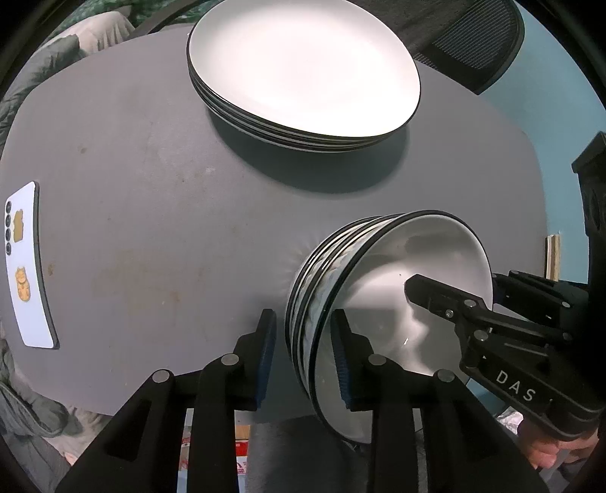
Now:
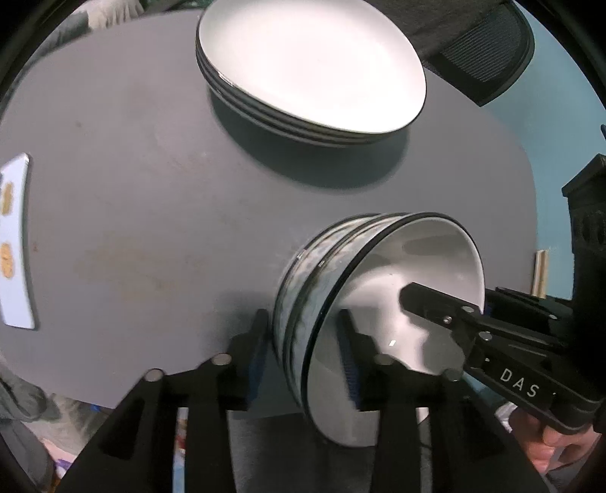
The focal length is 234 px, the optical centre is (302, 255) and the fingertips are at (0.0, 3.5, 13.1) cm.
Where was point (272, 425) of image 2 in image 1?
[295, 427]
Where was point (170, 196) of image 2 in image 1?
[177, 212]
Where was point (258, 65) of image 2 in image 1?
[248, 76]
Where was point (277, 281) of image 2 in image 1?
[290, 284]
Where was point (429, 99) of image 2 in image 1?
[425, 96]
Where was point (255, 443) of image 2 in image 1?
[278, 446]
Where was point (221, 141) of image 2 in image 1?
[223, 156]
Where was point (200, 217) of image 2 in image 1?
[208, 231]
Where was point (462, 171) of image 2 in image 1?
[465, 165]
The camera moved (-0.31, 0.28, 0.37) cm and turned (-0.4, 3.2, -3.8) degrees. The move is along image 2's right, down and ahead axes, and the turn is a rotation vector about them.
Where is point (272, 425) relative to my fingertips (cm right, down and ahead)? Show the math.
Same point in image 1: (295, 427)
Lens distortion: too large to triangulate
Depth by eye ≈ 16.2 cm
Right of the camera ≈ -2.6 cm
Down from the camera ≈ 14.6 cm
From the fingertips = (right, down, depth) − fingertips = (-2.6, 14.6, 16.2) − (0.0, 3.5, 13.1) = (-2.6, 11.1, 3.1) cm
Would the fingertips close on that exact spot? no
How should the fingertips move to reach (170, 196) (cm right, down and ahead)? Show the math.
Same point in image 1: (177, 212)
Lens distortion: too large to triangulate
Depth by eye ≈ 12.7 cm
Right of the camera ≈ -8.3 cm
Down from the camera ≈ -3.7 cm
From the fingertips = (right, down, depth) − fingertips = (-8.3, -3.7, 12.7) − (0.0, 3.5, 13.1) = (-8.3, -7.2, -0.4) cm
Would the fingertips close on that exact spot? no
